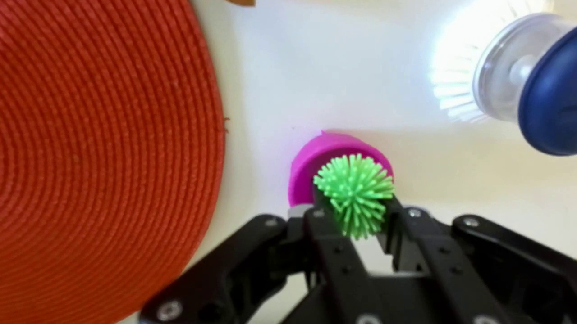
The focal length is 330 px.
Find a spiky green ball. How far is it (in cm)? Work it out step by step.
Pixel: (351, 180)
Opposite edges: (339, 157), (381, 229)
Size in the image = sqrt((381 - 339)^2 + (229 - 157)^2) = 83 px
Physical size ≈ 3.7 cm
Depth = focal length * physical size / size in the image = 330 * 3.7 / 83 = 14.7 cm
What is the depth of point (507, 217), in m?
0.257
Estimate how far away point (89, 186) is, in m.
0.203
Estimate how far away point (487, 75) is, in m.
0.152
